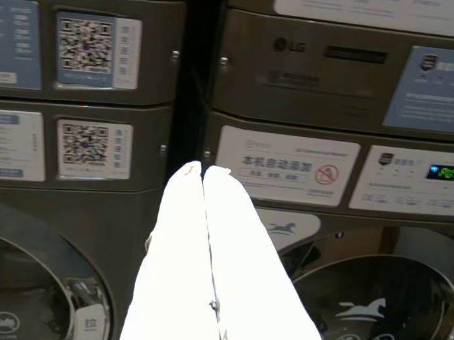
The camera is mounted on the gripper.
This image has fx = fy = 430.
Pulling the QR sticker at 87,44 toward the side edge of the photo it's closest to: right or left?
left
After turning the picture upside down, would the square code sticker at 96,143 end up nearer the bottom edge than the QR sticker at 87,44?
no
With y pointing up, when moving the mouse from the square code sticker at 96,143 to the QR sticker at 87,44, is the vertical offset negative or positive?
positive
Someone sees this photo reflected in a mirror. Which half, left or right, should they look at to find the square code sticker at 96,143?
right
